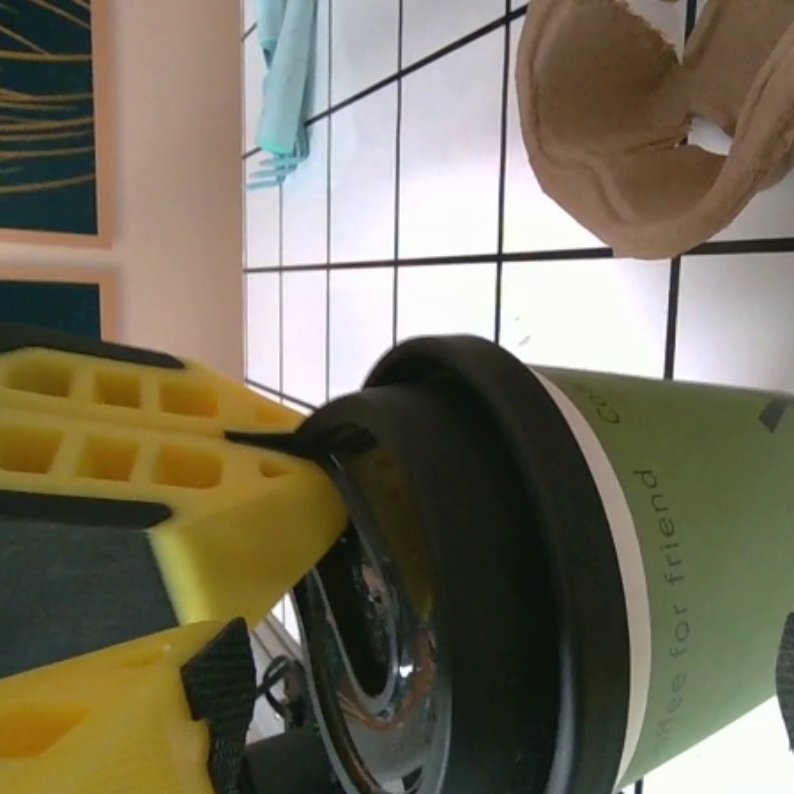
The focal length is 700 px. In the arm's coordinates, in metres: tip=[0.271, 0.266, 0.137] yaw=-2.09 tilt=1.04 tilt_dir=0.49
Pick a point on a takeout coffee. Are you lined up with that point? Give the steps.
Takeout coffee: at (711, 515)
Spot straight below the gripper: (513, 654)
Gap right in the image ≈ 0.002 m
Gap up in the image ≈ 0.015 m
Image right, in the arm's axes = (cos(yaw), sin(yaw)) = (cos(-2.09), sin(-2.09)) = (-0.496, -0.868)
Image up, in the arm's axes = (-sin(yaw), cos(yaw)) = (0.868, -0.496)
Move = gap right * image right + gap up * image up = 0.002 * (-0.496, -0.868) + 0.015 * (0.868, -0.496) = (0.012, -0.009) m
New position = tip + move = (0.271, 0.266) + (0.012, -0.009) = (0.283, 0.257) m
Length of the move = sqrt(0.012^2 + (-0.009)^2) = 0.015 m
Lined up (within 0.02 m)? 0.015 < 0.02, so yes
